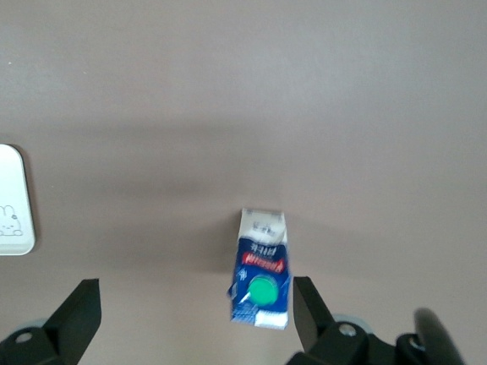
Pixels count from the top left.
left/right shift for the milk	right 72mm
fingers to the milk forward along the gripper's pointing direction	243mm
